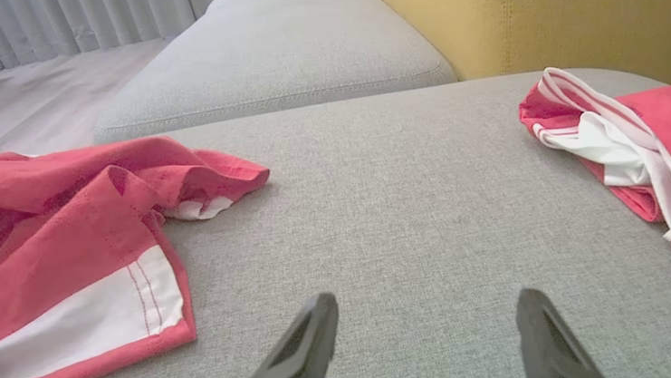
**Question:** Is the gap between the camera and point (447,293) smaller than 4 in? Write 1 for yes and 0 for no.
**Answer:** 0

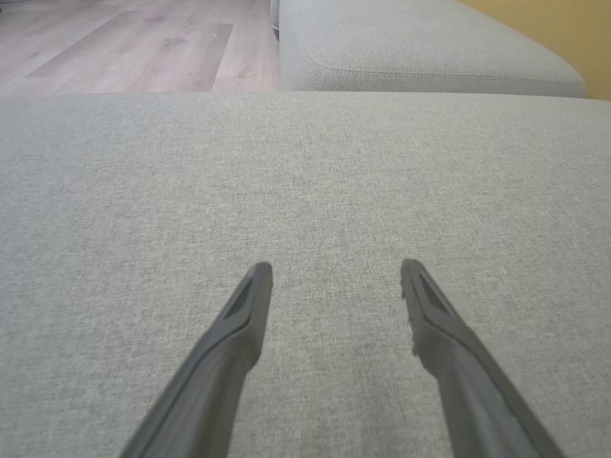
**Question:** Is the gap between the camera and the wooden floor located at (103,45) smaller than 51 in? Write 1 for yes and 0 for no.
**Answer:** 0

